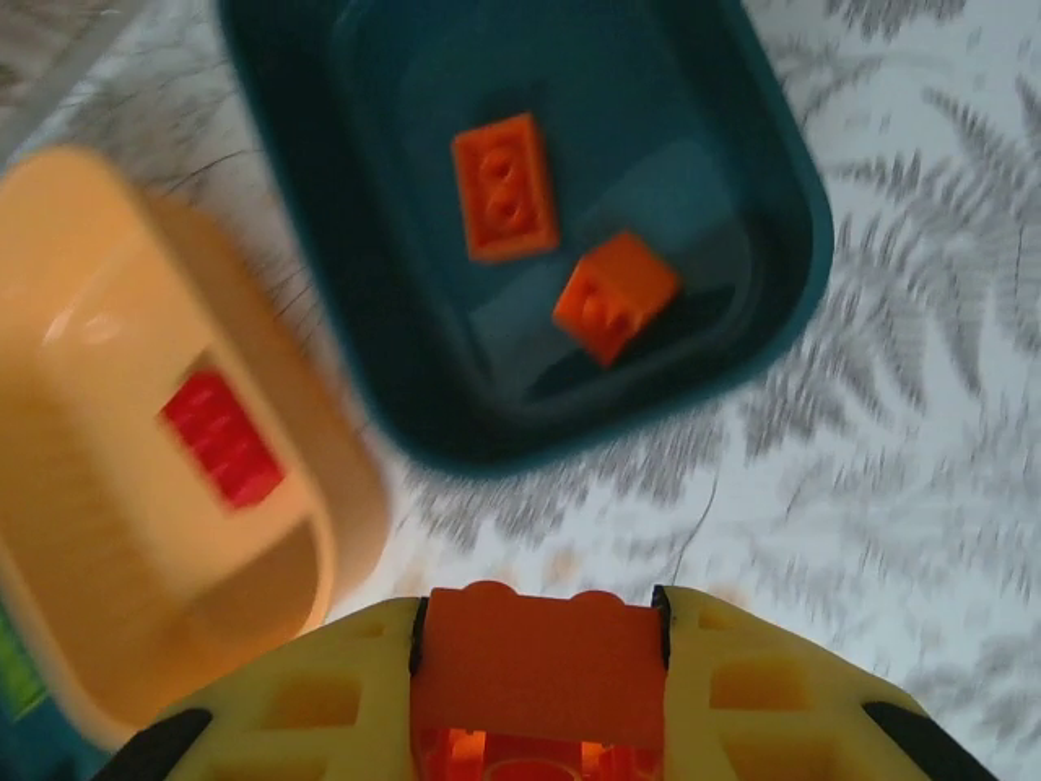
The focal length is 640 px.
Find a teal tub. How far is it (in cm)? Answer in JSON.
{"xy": [781, 179], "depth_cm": 19.7}
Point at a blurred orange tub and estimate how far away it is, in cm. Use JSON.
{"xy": [98, 326], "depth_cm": 34.3}
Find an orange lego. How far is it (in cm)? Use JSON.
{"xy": [537, 676], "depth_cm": 6.9}
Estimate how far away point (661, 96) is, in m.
0.25
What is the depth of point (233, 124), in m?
0.32
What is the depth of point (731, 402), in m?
0.25
